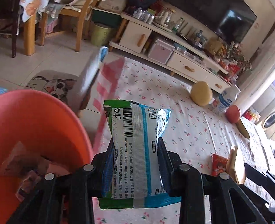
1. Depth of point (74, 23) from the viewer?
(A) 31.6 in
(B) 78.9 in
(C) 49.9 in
(C)
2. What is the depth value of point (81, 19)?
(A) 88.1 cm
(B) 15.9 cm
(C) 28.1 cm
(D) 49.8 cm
(A)
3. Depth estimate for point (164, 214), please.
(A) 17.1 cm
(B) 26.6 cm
(A)
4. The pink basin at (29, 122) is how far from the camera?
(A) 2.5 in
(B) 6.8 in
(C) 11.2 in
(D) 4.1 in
(B)
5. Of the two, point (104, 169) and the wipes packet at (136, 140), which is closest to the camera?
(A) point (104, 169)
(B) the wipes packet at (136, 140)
(A)
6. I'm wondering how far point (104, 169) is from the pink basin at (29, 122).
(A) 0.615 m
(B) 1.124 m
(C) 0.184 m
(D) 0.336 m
(C)
